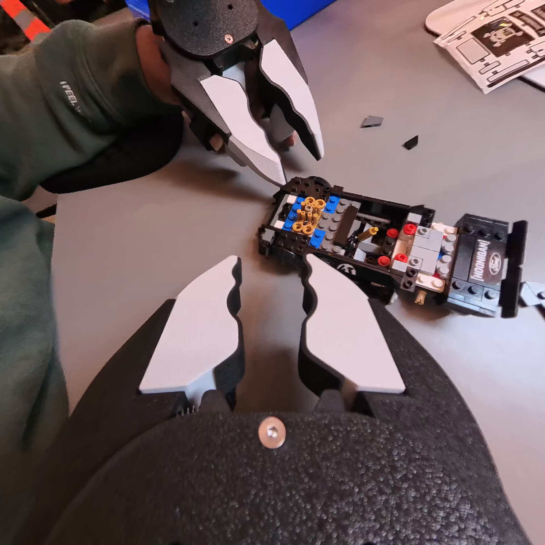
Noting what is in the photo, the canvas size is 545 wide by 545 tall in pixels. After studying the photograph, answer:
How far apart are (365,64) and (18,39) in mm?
4176

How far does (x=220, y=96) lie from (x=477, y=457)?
0.222 m

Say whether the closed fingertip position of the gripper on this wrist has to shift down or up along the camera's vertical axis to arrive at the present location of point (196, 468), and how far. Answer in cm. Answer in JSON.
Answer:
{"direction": "down", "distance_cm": 4.6}

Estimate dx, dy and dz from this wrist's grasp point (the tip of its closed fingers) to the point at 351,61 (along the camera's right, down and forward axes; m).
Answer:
(0.096, -0.247, 0.132)

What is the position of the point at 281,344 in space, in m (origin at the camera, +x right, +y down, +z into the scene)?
(0.006, 0.052, 0.164)

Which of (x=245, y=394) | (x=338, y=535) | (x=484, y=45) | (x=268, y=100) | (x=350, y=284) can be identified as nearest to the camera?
(x=338, y=535)

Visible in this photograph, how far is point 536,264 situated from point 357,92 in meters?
0.233

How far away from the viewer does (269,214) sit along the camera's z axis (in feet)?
0.688

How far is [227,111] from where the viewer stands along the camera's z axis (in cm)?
16.9

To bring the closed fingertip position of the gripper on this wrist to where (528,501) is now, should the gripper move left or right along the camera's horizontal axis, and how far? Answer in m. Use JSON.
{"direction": "right", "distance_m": 0.128}

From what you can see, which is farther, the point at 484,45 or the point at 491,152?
the point at 484,45

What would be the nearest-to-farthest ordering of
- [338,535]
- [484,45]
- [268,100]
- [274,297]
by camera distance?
[338,535]
[274,297]
[268,100]
[484,45]

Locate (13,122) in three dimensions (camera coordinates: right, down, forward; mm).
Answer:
(-253, -147, 224)

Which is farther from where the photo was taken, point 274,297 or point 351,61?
point 351,61

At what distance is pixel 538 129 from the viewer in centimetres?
19.6

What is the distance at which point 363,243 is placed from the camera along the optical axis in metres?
0.166

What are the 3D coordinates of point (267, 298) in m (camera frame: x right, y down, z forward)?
(-0.004, 0.020, 0.180)

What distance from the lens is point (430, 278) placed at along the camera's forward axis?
0.142m

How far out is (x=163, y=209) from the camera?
0.775ft

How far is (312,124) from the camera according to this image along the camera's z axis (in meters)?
0.188

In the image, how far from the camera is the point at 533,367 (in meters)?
0.134

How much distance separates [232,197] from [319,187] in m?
0.090

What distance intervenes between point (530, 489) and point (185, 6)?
1.148 feet

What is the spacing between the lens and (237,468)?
0.044 meters

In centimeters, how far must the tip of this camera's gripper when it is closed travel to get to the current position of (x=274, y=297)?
4.4

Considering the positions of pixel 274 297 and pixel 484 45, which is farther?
pixel 484 45

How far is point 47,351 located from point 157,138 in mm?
229
